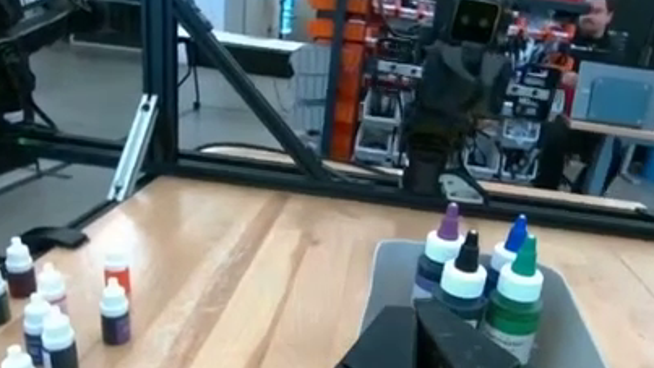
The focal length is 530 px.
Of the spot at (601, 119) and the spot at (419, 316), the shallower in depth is the spot at (419, 316).
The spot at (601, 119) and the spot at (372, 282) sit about 211 centimetres from each other.
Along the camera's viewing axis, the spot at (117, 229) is 56 centimetres out.
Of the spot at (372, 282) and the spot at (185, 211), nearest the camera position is the spot at (372, 282).
